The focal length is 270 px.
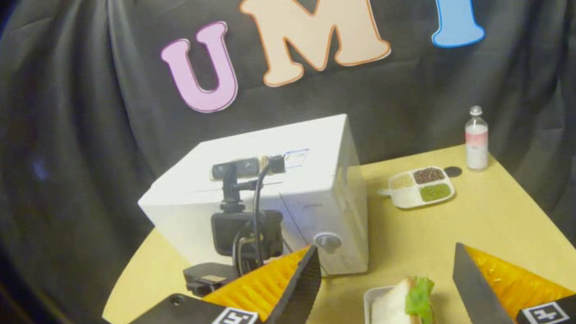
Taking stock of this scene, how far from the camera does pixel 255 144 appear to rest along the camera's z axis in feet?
1.862

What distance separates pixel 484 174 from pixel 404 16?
520 millimetres

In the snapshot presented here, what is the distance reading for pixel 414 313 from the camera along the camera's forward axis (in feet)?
0.842

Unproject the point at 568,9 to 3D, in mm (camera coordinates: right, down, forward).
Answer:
(769, -523, 322)

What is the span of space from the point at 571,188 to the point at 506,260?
26.33 inches

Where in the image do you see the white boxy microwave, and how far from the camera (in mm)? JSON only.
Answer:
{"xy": [283, 191], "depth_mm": 377}

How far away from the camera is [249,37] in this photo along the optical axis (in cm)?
68.7

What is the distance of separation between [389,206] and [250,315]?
57.7 cm

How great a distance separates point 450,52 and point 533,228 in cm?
55.7

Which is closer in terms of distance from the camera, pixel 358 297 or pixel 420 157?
pixel 358 297

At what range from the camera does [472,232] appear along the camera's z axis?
0.422 metres

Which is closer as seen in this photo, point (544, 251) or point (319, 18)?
point (544, 251)

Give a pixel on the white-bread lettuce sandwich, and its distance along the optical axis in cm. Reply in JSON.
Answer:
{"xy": [404, 321], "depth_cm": 26.0}

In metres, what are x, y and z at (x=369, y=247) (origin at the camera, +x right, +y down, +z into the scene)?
(0.154, 0.203, 0.512)

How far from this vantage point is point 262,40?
681 mm

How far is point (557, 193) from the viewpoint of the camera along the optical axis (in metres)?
0.629

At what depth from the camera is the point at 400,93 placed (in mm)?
675

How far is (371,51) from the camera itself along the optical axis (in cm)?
62.6

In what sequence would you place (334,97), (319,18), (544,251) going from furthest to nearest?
(334,97), (319,18), (544,251)
